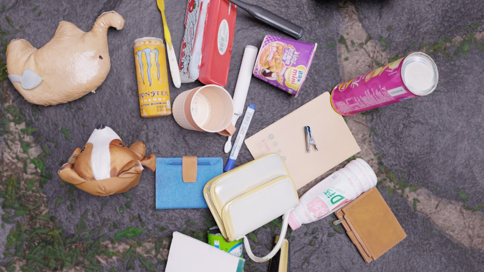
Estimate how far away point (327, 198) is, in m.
0.669
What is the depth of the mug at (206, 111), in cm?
64.7
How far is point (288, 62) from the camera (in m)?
0.625
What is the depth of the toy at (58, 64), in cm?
63.7
